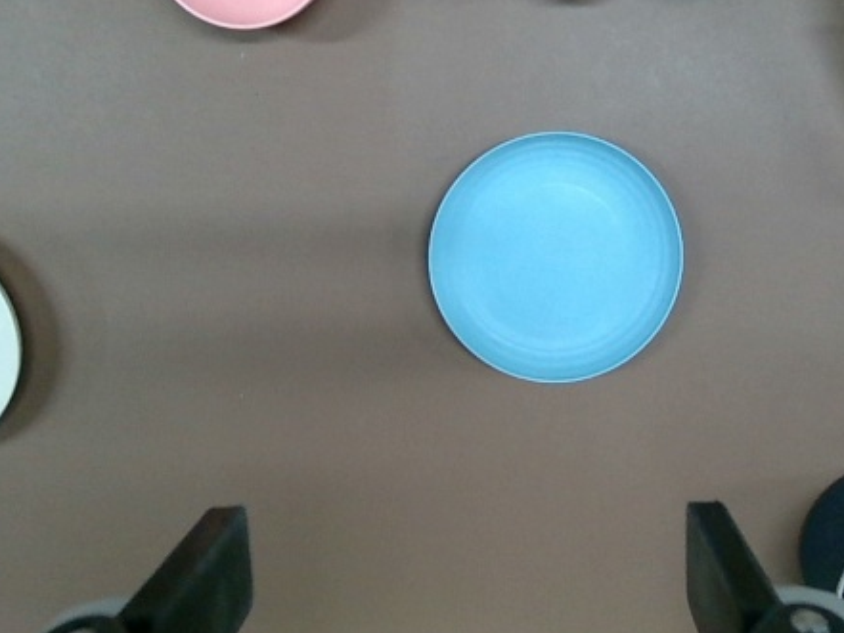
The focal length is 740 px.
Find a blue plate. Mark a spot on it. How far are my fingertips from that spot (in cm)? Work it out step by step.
Where the fingertips would meet: pixel (470, 513), depth ≈ 16.4 cm
Blue plate: pixel (555, 240), depth ≈ 59.7 cm
Forward = object depth − fingertip depth = 59.7 − 16.4 = 43.3 cm
Right of the fingertips ≈ 4.0 cm
Down from the fingertips ≈ -6.3 cm
Total distance = √(forward² + right² + down²) = √(43.3² + 4.0² + (-6.3)²) = 43.9 cm
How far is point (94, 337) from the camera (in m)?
0.611
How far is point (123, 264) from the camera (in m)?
0.601
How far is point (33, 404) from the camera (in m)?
0.618
